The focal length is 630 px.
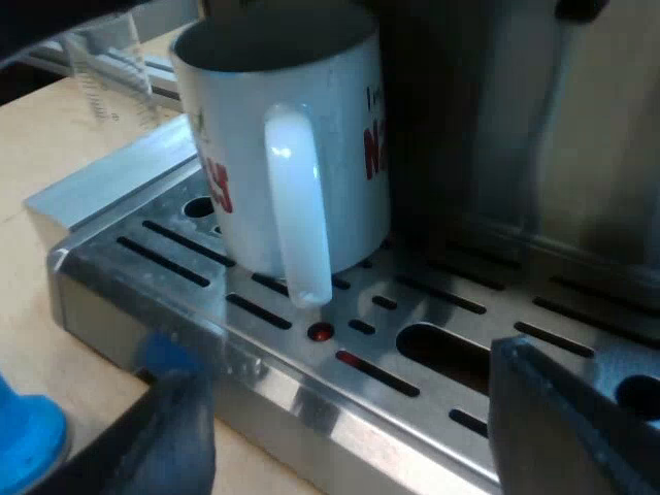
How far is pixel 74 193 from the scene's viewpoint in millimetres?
362

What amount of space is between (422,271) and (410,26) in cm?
9.9

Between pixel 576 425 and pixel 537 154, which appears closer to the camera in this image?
pixel 576 425

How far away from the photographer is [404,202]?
1.010 feet

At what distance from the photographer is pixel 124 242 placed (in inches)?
12.30

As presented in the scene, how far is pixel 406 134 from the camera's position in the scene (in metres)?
0.284

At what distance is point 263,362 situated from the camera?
23.9 cm

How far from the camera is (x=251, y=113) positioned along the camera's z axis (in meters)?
0.221

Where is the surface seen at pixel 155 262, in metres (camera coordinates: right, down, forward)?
(-0.085, 0.002, 0.293)

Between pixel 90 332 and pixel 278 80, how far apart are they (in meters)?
0.170

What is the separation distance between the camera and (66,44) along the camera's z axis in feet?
1.326

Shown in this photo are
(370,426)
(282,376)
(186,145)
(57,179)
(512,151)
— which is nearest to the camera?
(370,426)

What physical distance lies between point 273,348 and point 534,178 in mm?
124

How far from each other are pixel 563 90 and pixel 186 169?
0.218m

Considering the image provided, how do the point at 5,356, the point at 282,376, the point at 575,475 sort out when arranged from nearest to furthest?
1. the point at 575,475
2. the point at 282,376
3. the point at 5,356

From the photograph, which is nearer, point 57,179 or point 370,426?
point 370,426

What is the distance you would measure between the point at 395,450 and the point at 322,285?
0.194 ft

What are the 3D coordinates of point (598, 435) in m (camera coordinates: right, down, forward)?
(0.033, 0.023, 0.082)

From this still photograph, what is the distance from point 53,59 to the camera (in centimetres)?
65.9

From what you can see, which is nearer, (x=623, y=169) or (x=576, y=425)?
(x=576, y=425)

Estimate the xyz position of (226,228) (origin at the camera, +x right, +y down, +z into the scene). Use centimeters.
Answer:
(-4.9, -1.3, 27.3)

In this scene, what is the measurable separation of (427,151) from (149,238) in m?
0.140

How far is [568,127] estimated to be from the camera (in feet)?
0.771
